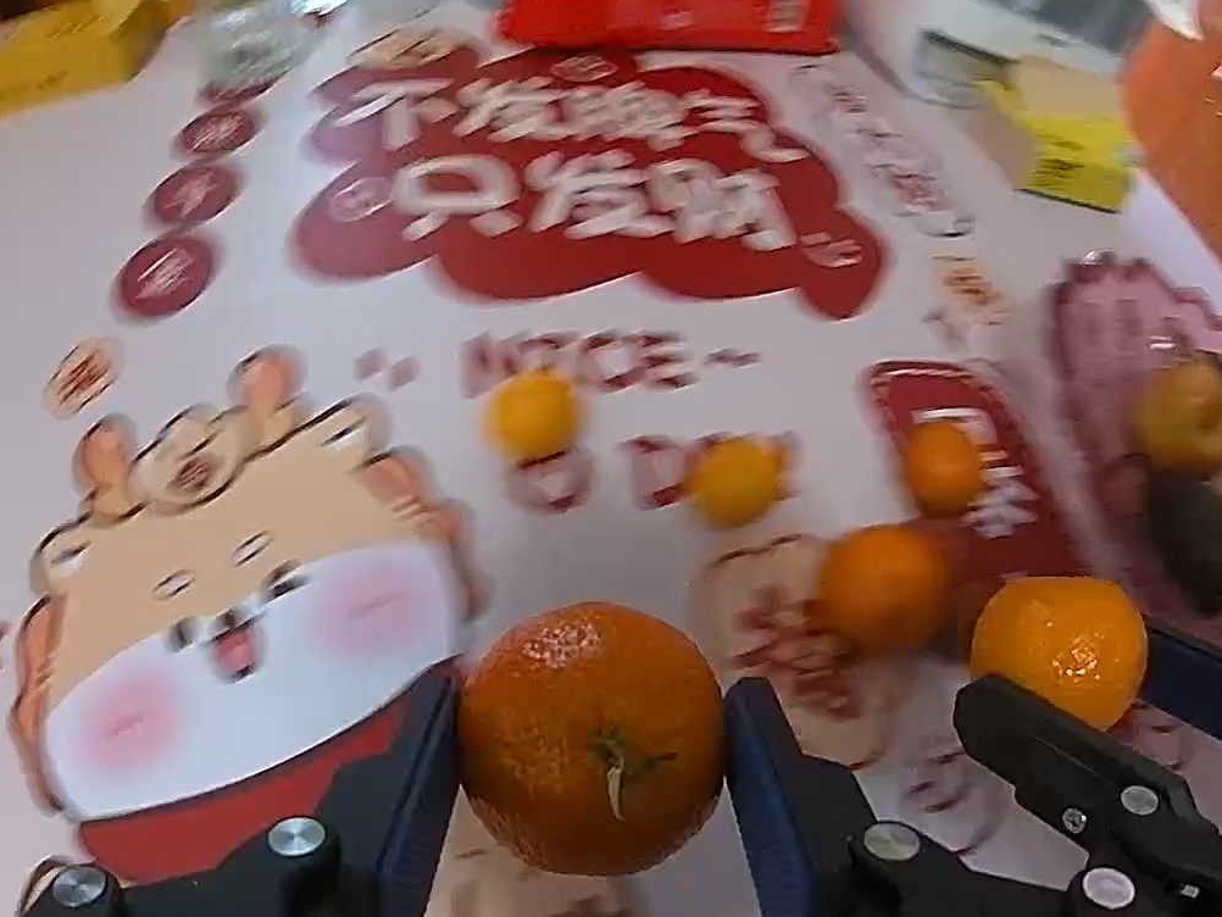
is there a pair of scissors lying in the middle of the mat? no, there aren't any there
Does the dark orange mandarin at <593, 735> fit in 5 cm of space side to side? yes
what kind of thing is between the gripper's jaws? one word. fruit
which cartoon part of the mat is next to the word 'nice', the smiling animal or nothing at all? the smiling cartoon animal is printed to the left of and below the word.
